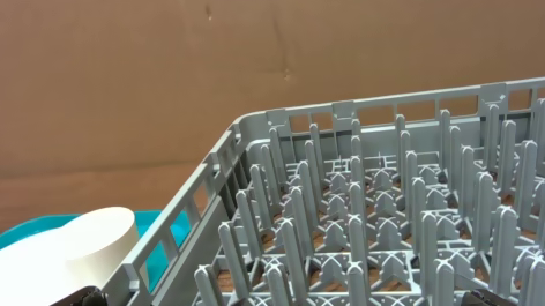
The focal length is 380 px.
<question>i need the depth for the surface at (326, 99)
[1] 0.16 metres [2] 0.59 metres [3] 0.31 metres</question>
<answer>2</answer>
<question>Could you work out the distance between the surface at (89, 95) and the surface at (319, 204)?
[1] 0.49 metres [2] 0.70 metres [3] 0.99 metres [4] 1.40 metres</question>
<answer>1</answer>
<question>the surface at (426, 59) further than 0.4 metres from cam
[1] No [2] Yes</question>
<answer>2</answer>
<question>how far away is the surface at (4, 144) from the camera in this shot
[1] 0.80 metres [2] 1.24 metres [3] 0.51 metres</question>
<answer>1</answer>
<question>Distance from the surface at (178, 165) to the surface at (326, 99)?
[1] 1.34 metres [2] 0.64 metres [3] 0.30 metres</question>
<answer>3</answer>
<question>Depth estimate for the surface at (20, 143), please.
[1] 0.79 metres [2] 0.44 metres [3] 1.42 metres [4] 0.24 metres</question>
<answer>1</answer>
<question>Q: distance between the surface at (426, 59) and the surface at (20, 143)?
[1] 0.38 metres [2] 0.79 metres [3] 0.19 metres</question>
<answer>2</answer>
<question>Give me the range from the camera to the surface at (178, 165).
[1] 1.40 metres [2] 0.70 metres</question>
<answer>2</answer>
